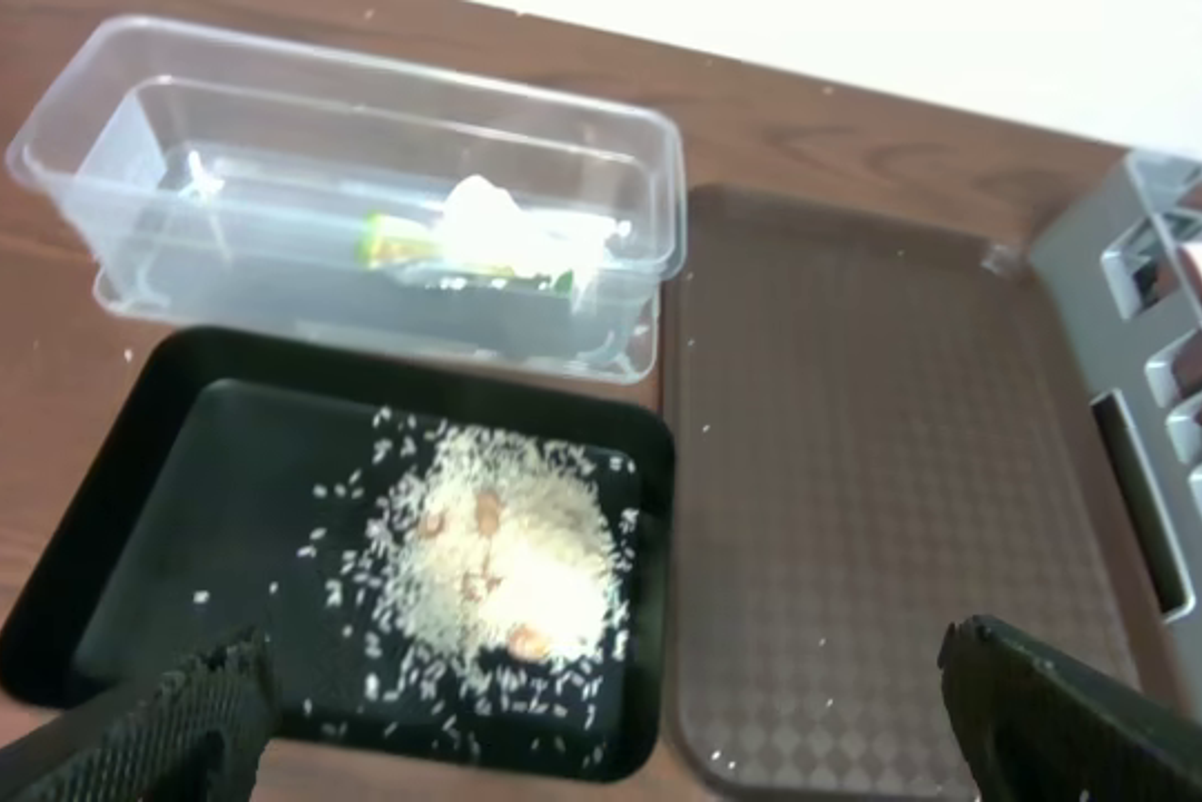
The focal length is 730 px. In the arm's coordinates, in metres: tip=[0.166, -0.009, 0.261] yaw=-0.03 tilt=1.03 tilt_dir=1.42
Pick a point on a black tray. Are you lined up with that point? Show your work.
Black tray: at (250, 422)
Spot straight below the gripper: (478, 794)
Error right in the picture ≈ -0.139 m
Error up in the picture ≈ 0.173 m
Picture right, in the arm's axes = (cos(yaw), sin(yaw)) = (cos(-0.03), sin(-0.03)) = (1.000, -0.030)
Picture up, in the arm's axes = (-sin(yaw), cos(yaw)) = (0.030, 1.000)
Move = error right × picture right + error up × picture up = -0.139 × (1.000, -0.030) + 0.173 × (0.030, 1.000) = (-0.134, 0.177) m
New position = tip + move = (0.166, -0.009) + (-0.134, 0.177) = (0.032, 0.168) m
Distance to move = √((-0.134)² + 0.177²) = 0.222 m
Lined up (within 0.02 m)? 0.222 ≥ 0.02, so no
